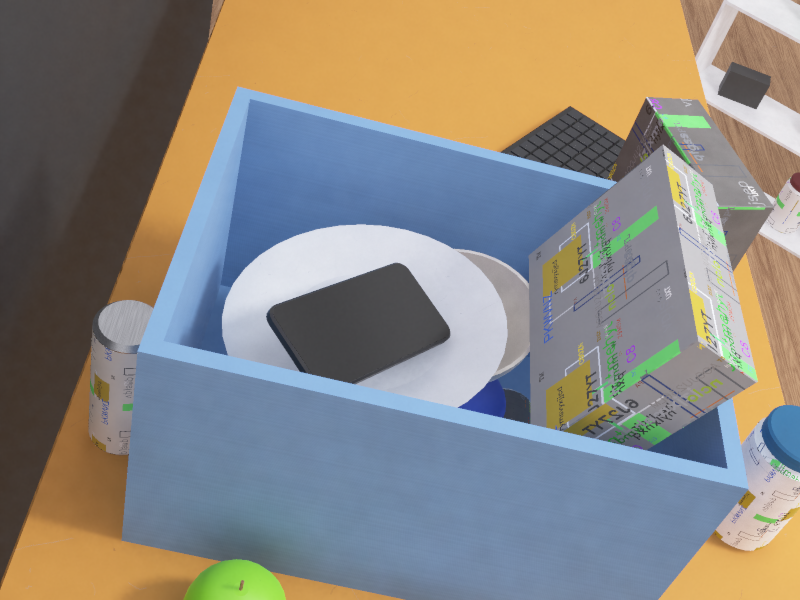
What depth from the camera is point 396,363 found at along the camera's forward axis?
752 millimetres

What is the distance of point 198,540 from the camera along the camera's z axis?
2.556 feet

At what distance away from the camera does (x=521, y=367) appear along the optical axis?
1.01 metres

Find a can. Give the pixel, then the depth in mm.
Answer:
(115, 372), 765 mm

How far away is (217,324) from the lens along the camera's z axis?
95.9 centimetres

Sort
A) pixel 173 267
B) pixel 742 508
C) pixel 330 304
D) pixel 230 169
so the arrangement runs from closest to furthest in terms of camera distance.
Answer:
pixel 173 267 → pixel 330 304 → pixel 230 169 → pixel 742 508

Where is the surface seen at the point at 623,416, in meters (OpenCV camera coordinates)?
(0.149, 0.077, 0.691)

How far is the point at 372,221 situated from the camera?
923 millimetres

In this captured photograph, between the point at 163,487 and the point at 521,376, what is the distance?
395 millimetres

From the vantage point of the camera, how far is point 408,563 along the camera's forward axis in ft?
2.54

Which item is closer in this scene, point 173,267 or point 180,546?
point 173,267

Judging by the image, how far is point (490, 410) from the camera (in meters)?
0.84

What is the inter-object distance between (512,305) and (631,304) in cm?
16.8

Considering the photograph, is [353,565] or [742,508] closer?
[353,565]

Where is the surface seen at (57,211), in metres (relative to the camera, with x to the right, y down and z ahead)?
(-0.352, -0.091, 1.068)

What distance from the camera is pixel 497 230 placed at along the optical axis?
91.7cm

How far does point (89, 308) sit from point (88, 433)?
0.55 m

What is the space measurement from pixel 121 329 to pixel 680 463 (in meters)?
0.40
